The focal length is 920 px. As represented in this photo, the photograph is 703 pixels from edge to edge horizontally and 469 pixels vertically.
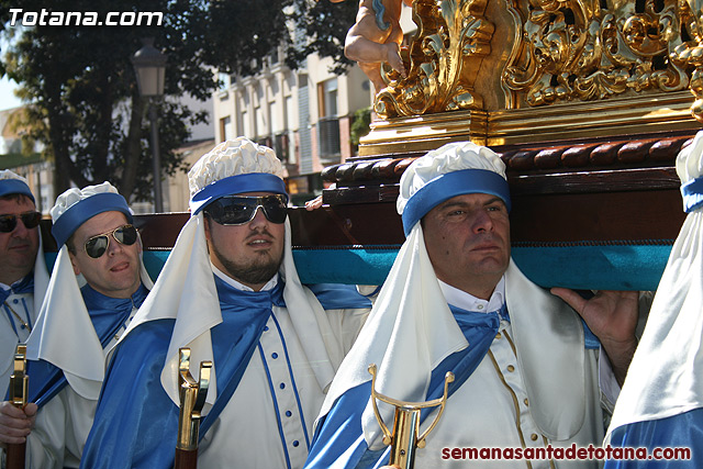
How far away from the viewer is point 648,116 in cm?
285

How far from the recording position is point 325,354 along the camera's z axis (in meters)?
3.77

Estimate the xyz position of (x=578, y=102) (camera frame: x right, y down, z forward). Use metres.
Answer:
(0.75, -0.44, 3.07)

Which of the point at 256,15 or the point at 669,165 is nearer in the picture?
the point at 669,165

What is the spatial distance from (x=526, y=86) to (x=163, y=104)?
1233 centimetres

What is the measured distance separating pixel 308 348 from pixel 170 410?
599mm

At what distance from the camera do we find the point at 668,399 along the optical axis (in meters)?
2.22

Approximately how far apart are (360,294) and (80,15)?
9.85 m

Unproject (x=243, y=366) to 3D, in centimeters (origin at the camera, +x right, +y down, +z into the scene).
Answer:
(-44, 54, 375)

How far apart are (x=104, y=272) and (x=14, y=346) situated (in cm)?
74

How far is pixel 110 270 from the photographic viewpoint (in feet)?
14.8

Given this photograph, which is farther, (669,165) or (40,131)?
(40,131)

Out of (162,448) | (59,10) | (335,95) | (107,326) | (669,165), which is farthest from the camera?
(335,95)

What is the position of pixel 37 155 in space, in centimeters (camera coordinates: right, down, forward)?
(-481, -121, 1415)

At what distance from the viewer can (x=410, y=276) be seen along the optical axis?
9.37ft

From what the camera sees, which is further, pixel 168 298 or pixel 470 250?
pixel 168 298

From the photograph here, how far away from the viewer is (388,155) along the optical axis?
3537 millimetres

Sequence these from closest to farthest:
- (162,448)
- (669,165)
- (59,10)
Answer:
(669,165)
(162,448)
(59,10)

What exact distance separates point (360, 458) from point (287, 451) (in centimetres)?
93

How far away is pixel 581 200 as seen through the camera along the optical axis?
110 inches

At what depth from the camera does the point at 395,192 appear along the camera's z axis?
333 cm

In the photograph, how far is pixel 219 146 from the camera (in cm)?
401

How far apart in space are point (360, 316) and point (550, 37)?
1.49 meters
